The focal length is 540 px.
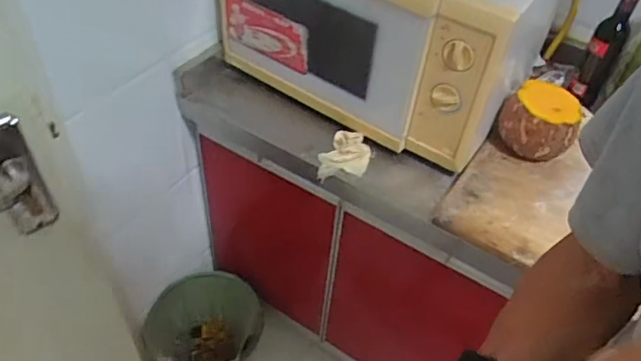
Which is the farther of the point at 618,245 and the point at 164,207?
the point at 164,207

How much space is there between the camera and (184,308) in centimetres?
130.9

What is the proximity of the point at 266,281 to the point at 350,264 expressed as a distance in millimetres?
400

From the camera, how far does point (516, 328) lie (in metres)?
0.46

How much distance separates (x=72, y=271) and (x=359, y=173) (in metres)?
0.46

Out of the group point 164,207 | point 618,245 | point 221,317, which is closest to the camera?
point 618,245

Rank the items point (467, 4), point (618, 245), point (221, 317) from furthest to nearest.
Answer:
point (221, 317)
point (467, 4)
point (618, 245)

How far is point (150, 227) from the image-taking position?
122.9 cm

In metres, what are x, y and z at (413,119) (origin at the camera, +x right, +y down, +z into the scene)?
(0.146, -0.096, 0.842)

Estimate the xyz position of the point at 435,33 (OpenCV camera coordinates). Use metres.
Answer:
(0.157, -0.201, 0.735)

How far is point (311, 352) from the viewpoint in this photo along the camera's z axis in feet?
4.68

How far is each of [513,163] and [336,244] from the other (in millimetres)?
349

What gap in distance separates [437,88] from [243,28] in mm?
381

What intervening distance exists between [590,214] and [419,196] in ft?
1.47

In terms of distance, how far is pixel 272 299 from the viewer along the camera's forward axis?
139.1cm

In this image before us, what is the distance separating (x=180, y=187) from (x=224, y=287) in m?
0.30

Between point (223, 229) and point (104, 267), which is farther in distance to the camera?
point (223, 229)

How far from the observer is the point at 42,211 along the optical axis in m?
0.60

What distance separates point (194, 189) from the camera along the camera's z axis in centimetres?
121.1

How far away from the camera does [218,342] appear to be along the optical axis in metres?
1.36

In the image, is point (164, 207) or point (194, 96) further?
point (164, 207)

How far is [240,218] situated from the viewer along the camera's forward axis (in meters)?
1.28

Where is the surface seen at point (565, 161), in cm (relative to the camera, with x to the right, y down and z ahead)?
(39.8, -3.0, 87.6)
